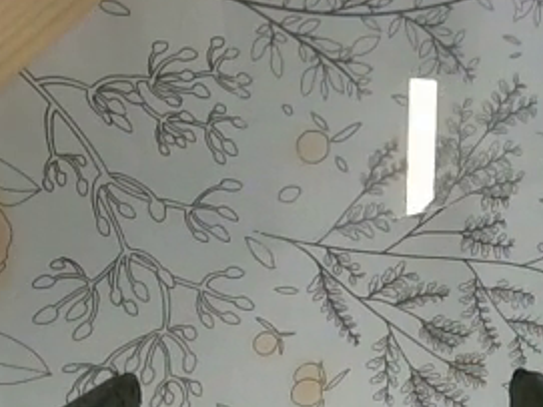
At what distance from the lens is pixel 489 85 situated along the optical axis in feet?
0.73

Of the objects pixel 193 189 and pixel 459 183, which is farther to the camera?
pixel 459 183

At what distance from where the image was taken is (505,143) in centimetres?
22.7

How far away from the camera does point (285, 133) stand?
206 millimetres

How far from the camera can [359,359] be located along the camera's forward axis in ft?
0.74

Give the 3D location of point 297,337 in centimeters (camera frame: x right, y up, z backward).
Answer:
(0.7, -3.8, -21.7)

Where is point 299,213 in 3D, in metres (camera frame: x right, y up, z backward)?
(0.008, -0.003, -0.211)

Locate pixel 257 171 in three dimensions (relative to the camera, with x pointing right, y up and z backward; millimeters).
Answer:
(-3, 8, -206)

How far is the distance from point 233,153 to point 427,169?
2.21 inches

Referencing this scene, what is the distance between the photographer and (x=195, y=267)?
20.5cm

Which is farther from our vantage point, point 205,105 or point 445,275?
point 445,275

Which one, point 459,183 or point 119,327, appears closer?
point 119,327

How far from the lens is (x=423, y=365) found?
0.759 ft

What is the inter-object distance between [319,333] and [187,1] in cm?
9.4

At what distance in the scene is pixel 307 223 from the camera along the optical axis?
0.21m

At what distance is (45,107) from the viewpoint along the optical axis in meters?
0.19

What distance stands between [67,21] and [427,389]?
5.70 inches

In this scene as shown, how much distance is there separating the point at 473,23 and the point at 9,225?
0.432 feet

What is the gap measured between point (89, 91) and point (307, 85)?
0.177 ft

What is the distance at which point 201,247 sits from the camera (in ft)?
0.67
